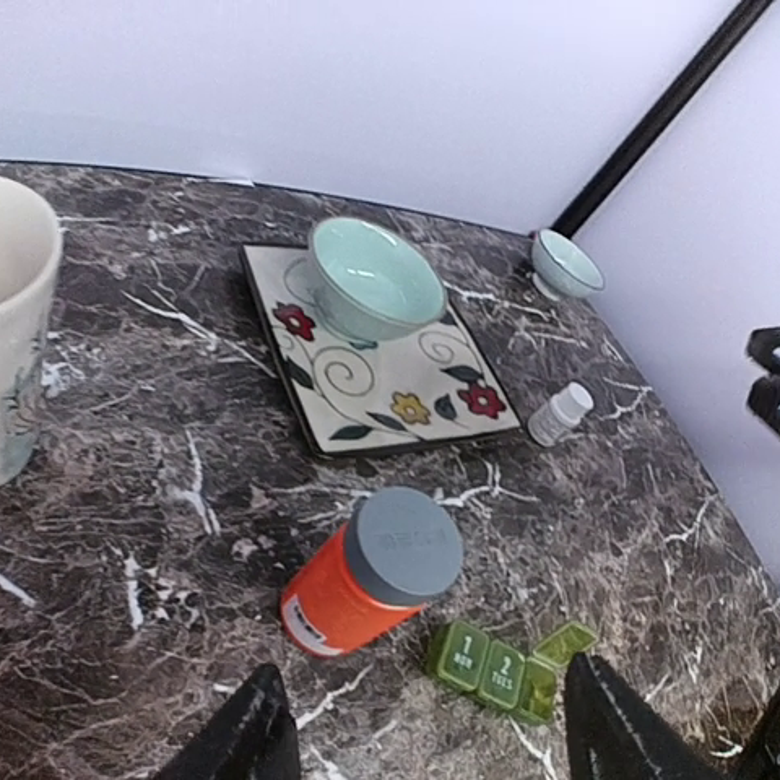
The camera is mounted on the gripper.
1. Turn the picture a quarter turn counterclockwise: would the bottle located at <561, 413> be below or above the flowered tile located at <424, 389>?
above
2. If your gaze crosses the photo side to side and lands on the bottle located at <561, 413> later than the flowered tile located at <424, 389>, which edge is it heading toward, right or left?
right
